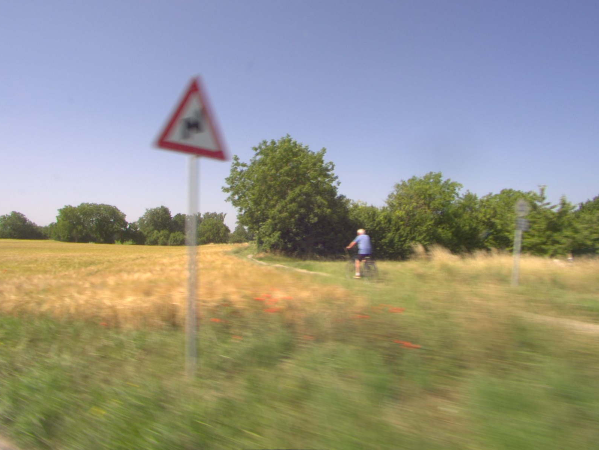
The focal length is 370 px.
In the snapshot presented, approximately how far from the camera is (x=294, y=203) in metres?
34.0

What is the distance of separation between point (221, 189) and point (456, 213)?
26111mm

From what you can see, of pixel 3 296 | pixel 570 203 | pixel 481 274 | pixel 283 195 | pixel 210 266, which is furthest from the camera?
pixel 283 195

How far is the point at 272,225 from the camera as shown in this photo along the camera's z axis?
29993 mm

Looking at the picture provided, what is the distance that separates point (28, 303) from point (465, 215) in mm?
41686

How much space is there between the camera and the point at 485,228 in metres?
43.7

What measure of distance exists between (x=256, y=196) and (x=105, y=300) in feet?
84.8

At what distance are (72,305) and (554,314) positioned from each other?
9.05 meters

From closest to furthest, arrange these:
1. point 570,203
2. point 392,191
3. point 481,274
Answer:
point 481,274
point 570,203
point 392,191

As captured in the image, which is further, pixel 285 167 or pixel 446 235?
pixel 446 235

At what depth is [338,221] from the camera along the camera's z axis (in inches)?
1332

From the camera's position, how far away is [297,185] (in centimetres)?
3108

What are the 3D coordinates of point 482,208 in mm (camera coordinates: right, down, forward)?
(21737, -1829, 44813)

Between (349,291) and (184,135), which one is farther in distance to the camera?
(349,291)

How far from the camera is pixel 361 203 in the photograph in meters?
39.3

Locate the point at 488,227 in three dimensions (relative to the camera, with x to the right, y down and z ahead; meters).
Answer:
(22.35, 0.31, 44.67)

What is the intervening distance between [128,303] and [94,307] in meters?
0.84

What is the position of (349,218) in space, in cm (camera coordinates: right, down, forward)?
(503, -67, 3759)

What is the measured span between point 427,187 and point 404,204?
11.4ft

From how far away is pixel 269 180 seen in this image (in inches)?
1188

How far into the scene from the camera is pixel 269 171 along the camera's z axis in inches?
1250

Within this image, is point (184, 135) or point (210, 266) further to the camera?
point (210, 266)

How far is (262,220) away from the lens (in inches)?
1235
